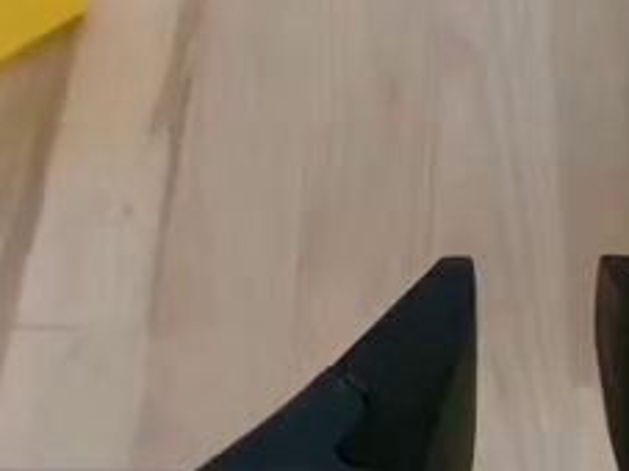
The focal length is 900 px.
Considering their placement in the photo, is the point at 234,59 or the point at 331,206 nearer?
the point at 331,206

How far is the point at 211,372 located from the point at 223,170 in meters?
0.07

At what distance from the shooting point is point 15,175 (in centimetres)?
33.9

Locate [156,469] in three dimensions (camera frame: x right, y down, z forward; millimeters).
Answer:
(-47, 71, 293)

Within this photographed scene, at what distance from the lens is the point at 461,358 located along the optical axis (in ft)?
0.26

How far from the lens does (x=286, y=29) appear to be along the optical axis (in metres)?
0.35

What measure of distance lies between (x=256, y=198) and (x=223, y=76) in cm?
5.4

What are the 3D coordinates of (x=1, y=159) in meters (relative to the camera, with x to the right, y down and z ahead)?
(-0.111, -0.029, 0.342)

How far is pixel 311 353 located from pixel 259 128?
8.7 centimetres

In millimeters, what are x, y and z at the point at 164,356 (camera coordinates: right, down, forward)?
(-47, 38, 307)

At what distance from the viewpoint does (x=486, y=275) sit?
11.92 inches

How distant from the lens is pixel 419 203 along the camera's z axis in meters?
0.32

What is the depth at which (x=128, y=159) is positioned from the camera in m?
0.34

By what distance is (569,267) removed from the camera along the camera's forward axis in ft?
0.98

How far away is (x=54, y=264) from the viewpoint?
32.3cm

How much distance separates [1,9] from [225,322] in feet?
0.45

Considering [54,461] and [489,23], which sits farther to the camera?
[489,23]

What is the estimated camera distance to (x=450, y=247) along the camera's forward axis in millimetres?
308

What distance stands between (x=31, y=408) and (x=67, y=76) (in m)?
0.12

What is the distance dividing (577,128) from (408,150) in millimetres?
63

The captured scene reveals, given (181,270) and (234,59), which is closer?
(181,270)
